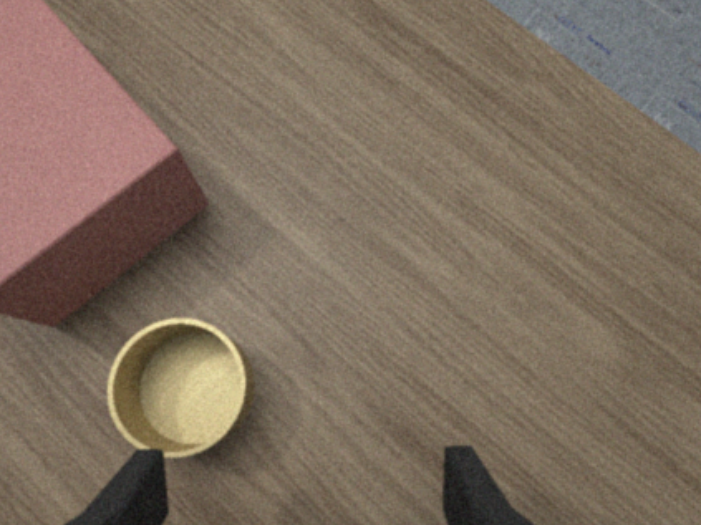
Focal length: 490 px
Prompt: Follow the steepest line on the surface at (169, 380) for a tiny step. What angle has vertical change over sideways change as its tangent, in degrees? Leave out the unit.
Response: 0

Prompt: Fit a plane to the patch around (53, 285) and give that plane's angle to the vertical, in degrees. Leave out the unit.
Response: 0

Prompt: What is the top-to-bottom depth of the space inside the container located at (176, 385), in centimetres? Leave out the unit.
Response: 2.8

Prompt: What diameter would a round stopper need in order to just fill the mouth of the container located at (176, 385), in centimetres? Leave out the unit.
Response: 4.8

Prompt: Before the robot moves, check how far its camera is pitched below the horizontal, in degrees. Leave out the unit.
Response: 74

